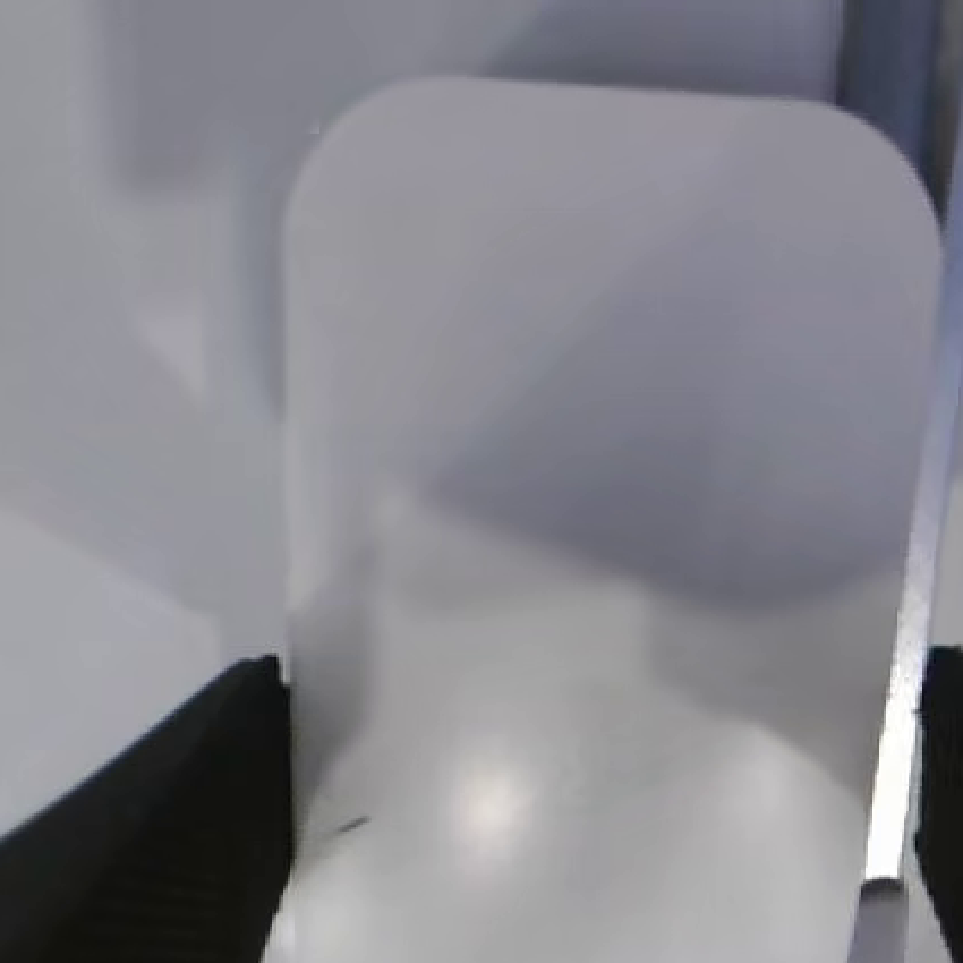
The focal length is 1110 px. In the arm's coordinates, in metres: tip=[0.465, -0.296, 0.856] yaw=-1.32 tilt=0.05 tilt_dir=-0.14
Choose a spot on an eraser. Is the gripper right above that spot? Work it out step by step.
Eraser: pixel (610, 442)
Spot straight below the gripper: (604, 724)
Offset right in the image ≈ 0.000 m
Offset up in the image ≈ 0.033 m
Image right, in the arm's axes = (cos(yaw), sin(yaw)) = (cos(-1.32), sin(-1.32)) = (0.248, -0.969)
Image up, in the arm's axes = (-sin(yaw), cos(yaw)) = (0.969, 0.248)
Move = offset right * image right + offset up * image up = 0.000 * (0.248, -0.969) + 0.033 * (0.969, 0.248) = (0.032, 0.008) m
Goal = tip + move = (0.465, -0.296) + (0.032, 0.008) = (0.497, -0.288) m
Distance to move = sqrt(0.032^2 + 0.008^2) = 0.033 m
Lined up (within 0.02 m)? 0.033 >= 0.02, so no
